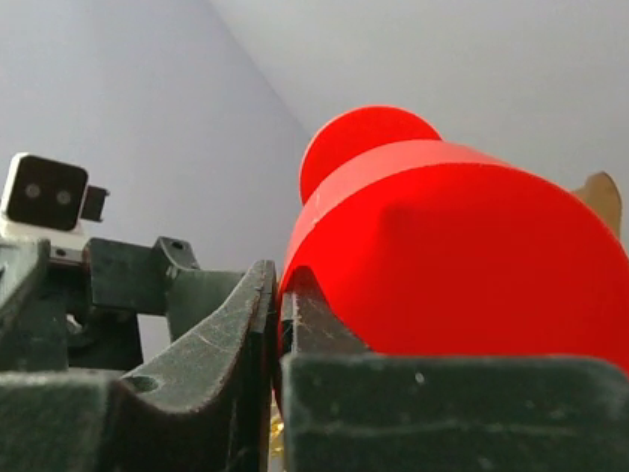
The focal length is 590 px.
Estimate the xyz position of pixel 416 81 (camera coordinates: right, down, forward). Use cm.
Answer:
(14.2, -21.6, 81.3)

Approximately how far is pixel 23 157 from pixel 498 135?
61.0cm

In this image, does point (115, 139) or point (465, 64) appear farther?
point (115, 139)

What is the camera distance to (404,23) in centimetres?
76.0

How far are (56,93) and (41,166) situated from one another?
561 mm

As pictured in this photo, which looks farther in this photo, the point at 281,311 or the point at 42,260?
the point at 42,260

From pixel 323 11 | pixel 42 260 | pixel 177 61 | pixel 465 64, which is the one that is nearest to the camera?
pixel 42 260

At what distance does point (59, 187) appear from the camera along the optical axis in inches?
13.65

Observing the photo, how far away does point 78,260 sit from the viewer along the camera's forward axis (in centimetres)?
31.4

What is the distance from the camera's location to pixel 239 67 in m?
0.986

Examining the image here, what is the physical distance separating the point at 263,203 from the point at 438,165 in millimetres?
850

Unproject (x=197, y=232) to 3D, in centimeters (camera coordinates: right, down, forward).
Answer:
(-18.1, -0.7, 91.2)

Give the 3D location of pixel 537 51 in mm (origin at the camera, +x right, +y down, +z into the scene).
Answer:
(256, -212, 665)

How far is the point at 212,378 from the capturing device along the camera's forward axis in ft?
0.255

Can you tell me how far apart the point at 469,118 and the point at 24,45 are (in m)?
0.636

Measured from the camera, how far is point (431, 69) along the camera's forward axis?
781 millimetres

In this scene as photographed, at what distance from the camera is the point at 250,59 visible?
3.291ft

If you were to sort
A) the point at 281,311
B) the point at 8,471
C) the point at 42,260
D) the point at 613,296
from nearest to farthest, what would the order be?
the point at 8,471 < the point at 281,311 < the point at 613,296 < the point at 42,260

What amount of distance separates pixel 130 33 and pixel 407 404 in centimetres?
96.9

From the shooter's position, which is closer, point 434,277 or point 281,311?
point 281,311

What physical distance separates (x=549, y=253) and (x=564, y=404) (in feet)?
0.368

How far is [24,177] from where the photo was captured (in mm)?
336

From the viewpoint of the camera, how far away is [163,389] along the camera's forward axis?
0.073 meters
